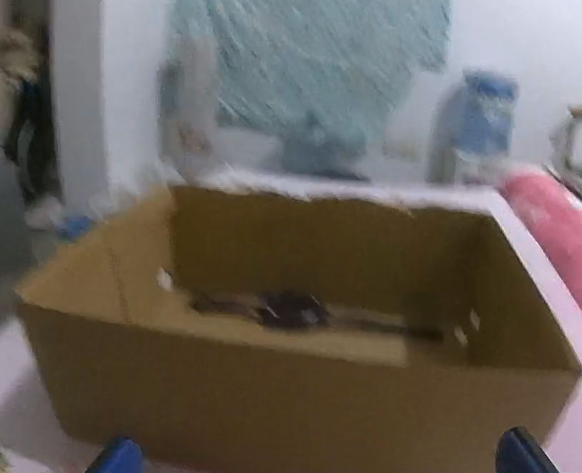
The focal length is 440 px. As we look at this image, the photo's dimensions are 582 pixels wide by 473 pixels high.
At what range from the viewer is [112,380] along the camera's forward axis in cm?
22.5

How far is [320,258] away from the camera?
0.410 m

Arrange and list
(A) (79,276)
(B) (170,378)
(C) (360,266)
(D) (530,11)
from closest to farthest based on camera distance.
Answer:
(B) (170,378) → (A) (79,276) → (C) (360,266) → (D) (530,11)

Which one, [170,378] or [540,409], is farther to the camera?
[170,378]

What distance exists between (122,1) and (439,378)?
6.428ft

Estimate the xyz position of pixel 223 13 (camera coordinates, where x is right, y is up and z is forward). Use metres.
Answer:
(-0.339, 1.123, 1.985)

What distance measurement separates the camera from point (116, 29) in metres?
1.622

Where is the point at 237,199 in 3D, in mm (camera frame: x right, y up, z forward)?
(-49, 35, 408)

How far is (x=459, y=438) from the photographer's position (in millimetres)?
194

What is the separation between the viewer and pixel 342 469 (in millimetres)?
222

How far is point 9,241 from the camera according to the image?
1.404 meters

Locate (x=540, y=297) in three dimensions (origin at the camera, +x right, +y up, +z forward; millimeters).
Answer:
(150, -32, 234)

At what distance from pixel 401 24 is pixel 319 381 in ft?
6.777

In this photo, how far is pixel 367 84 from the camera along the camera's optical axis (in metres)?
2.022

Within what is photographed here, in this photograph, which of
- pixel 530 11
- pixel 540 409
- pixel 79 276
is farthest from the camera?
pixel 530 11

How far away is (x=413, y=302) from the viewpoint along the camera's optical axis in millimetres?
404

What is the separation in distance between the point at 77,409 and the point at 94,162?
1737 millimetres

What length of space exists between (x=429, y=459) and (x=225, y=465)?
121mm

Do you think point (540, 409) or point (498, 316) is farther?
point (498, 316)

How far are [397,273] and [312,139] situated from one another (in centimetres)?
169.7

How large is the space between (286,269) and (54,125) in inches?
75.07

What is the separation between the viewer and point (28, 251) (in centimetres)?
148.4

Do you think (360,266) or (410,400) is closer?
(410,400)
